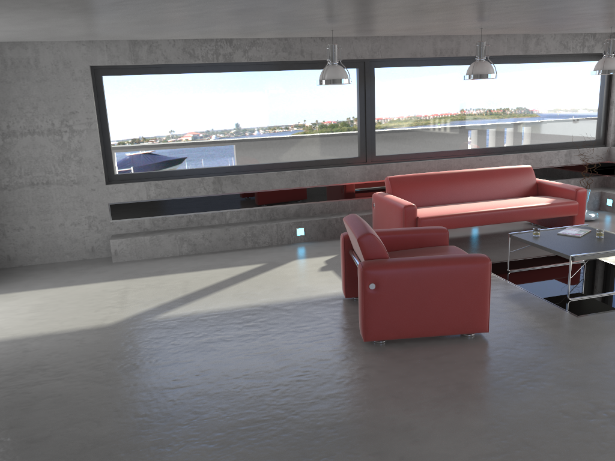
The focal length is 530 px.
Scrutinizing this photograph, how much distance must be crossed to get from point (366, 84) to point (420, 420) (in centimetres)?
546

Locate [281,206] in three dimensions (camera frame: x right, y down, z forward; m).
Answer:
(-0.36, -0.34, 7.61)

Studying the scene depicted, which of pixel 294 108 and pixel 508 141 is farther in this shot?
pixel 508 141

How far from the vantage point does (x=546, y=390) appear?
11.4 ft

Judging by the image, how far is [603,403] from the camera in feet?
10.9

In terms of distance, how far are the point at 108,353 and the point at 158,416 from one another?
114 cm

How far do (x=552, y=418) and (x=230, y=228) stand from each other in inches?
191

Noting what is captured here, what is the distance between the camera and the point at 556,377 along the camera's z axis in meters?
3.64

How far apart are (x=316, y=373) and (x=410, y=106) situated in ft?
17.1

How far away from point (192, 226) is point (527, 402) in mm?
5103

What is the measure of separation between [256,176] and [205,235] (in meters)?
1.09

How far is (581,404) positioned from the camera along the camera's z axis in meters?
3.31

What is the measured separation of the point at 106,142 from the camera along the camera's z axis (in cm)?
693

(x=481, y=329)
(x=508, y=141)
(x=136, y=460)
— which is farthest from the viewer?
(x=508, y=141)

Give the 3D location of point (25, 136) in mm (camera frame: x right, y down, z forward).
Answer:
(-3487, -1162, 6587)

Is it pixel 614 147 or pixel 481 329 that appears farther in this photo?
pixel 614 147

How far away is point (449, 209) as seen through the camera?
6.69m

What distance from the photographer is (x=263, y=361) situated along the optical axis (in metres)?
4.05

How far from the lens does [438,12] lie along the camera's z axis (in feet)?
15.8

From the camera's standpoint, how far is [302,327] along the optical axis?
4635mm

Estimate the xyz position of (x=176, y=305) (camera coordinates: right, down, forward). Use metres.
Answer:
(-1.29, 0.75, 5.27)

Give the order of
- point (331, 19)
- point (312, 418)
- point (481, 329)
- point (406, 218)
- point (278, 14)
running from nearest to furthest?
1. point (312, 418)
2. point (481, 329)
3. point (278, 14)
4. point (331, 19)
5. point (406, 218)

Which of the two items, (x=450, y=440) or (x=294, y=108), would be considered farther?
(x=294, y=108)
